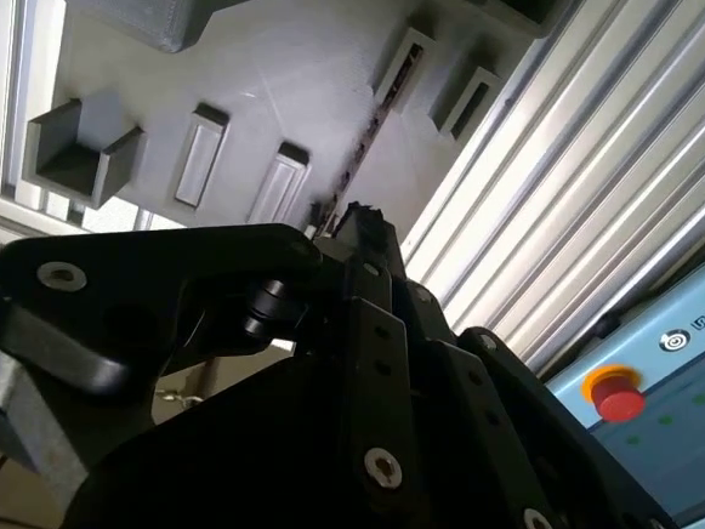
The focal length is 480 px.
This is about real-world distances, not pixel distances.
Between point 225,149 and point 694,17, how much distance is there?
0.244 m

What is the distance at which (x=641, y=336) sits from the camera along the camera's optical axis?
0.296 m

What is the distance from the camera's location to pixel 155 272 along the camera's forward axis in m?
0.082

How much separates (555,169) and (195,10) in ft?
0.739

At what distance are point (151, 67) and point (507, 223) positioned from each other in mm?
217

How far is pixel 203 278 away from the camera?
8.7 cm

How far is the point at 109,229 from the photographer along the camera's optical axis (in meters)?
0.302

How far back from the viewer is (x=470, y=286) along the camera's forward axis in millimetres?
319

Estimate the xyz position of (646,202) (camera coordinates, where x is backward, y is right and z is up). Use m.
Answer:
(-0.281, 0.173, 0.037)

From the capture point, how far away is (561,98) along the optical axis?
251 mm

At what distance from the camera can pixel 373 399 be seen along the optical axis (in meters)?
0.074

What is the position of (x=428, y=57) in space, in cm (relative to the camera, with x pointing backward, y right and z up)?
(-21.4, 3.4, 9.3)

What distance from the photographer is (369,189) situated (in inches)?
10.79

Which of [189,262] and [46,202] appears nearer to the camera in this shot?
[189,262]

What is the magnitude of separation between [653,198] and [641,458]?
209 mm

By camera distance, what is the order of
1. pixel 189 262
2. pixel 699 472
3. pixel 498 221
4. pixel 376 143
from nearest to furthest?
pixel 189 262, pixel 376 143, pixel 498 221, pixel 699 472

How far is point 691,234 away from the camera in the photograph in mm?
292

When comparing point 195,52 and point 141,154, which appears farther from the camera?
point 141,154

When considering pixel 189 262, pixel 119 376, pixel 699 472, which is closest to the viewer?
pixel 119 376

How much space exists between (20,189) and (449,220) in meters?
0.261

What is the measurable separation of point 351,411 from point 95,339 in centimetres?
3.7

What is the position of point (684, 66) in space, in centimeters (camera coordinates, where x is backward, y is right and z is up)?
(-24.0, 16.9, 10.1)

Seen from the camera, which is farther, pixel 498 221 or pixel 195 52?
pixel 498 221
